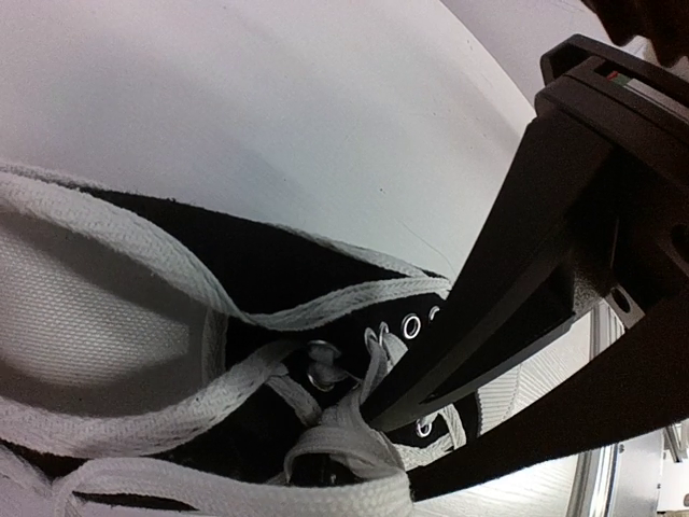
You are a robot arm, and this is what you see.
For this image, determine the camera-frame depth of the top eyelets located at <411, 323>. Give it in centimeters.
That's 11.8 centimeters.

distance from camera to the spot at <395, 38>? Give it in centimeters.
Estimated at 28.1 centimeters.

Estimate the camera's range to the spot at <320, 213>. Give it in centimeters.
It's about 17.5 centimeters away.

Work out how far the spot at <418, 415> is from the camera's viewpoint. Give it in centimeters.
It's about 9.0 centimeters away.

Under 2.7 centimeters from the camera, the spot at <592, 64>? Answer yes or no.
No

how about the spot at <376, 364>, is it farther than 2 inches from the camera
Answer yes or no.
Yes

